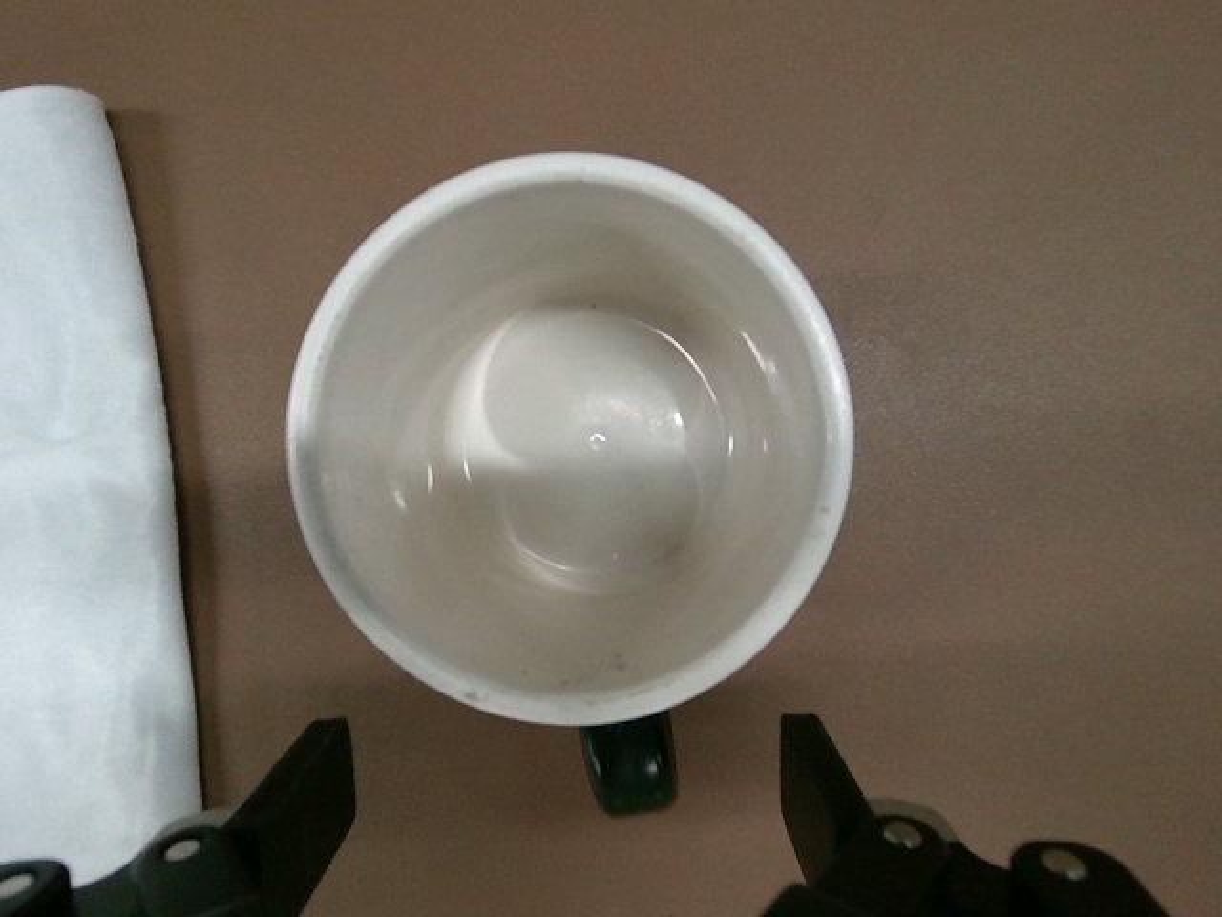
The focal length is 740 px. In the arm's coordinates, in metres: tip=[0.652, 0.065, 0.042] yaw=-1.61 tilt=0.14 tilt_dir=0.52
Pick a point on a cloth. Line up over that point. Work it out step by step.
Cloth: pixel (100, 763)
Going straight down, the gripper lands at: (588, 674)
Error right in the picture ≈ -0.139 m
Error up in the picture ≈ -0.024 m
Picture right, in the arm's axes = (cos(yaw), sin(yaw)) = (cos(-1.61), sin(-1.61)) = (-0.039, -0.999)
Picture up, in the arm's axes = (-sin(yaw), cos(yaw)) = (0.999, -0.039)
Move = error right · picture right + error up · picture up = -0.139 · (-0.039, -0.999) + (-0.024) · (0.999, -0.039) = (-0.019, 0.140) m
Target = tip + move = (0.652, 0.065) + (-0.019, 0.140) = (0.633, 0.205) m
Length of the move = √((-0.019)² + 0.140²) = 0.141 m
Lined up to begin with (within 0.02 m)? 0.141 ≥ 0.02, so no
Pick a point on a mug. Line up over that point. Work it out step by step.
Mug: pixel (569, 411)
Going straight down, the gripper lands at: (588, 674)
Error right in the picture ≈ -0.004 m
Error up in the picture ≈ 0.074 m
Picture right, in the arm's axes = (cos(yaw), sin(yaw)) = (cos(-1.61), sin(-1.61)) = (-0.039, -0.999)
Picture up, in the arm's axes = (-sin(yaw), cos(yaw)) = (0.999, -0.039)
Move = error right · picture right + error up · picture up = -0.004 · (-0.039, -0.999) + 0.074 · (0.999, -0.039) = (0.074, 0.001) m
Target = tip + move = (0.652, 0.065) + (0.074, 0.001) = (0.726, 0.066) m
Length of the move = √(0.074² + 0.001²) = 0.074 m
Lined up to begin with (within 0.02 m)? 0.074 ≥ 0.02, so no
